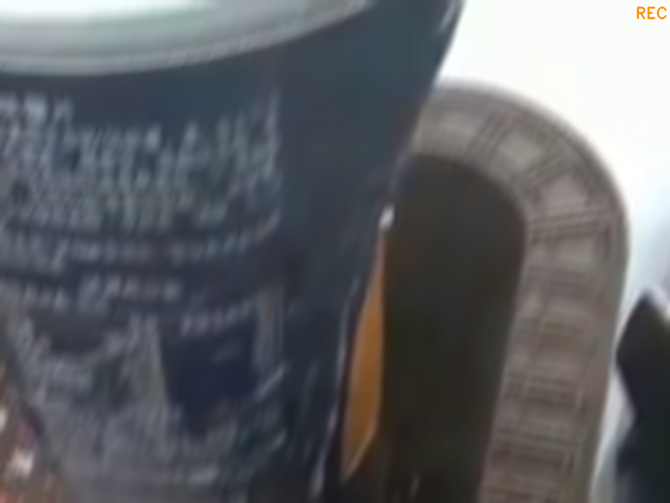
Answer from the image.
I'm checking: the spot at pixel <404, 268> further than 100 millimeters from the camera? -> Yep.
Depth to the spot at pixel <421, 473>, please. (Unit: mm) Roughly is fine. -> 238 millimeters.
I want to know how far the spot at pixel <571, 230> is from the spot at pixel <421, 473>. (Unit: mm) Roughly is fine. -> 56 millimeters.
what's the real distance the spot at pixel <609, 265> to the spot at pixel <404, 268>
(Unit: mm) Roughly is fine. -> 44 millimeters.
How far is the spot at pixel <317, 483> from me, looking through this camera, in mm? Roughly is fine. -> 156 millimeters.
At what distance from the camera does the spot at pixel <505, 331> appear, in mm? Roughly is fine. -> 219 millimeters.
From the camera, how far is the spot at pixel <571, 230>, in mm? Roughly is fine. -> 224 millimeters.
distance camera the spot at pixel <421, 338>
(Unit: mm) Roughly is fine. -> 246 millimeters.
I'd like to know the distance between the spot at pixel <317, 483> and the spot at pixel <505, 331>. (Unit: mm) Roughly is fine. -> 73 millimeters.
